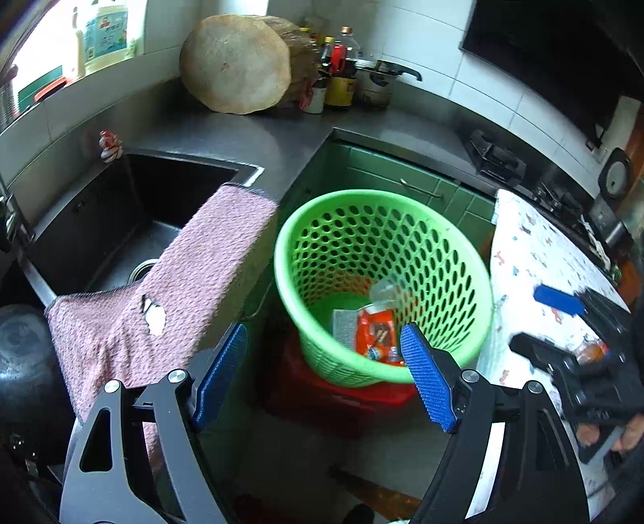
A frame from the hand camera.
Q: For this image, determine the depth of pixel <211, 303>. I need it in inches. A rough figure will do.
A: 9
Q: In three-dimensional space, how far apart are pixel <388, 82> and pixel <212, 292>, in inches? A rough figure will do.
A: 35
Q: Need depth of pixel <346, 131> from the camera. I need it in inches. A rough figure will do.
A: 23
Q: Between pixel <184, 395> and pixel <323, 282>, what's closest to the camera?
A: pixel <184, 395>
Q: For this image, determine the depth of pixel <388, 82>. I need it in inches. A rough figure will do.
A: 28
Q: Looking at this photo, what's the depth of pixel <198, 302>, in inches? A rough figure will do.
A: 9
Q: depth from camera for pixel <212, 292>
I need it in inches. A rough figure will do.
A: 9
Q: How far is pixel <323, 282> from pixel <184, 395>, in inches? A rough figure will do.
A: 15
